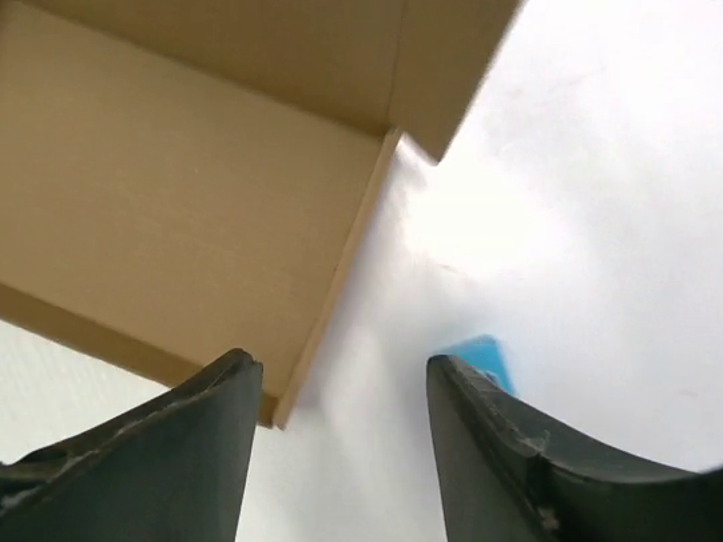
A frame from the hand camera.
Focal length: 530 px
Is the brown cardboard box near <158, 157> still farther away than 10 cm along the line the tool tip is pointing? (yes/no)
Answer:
Yes
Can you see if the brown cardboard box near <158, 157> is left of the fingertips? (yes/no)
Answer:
Yes
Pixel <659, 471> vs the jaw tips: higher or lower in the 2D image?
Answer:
Lower
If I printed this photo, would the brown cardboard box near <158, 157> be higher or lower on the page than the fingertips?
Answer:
Higher
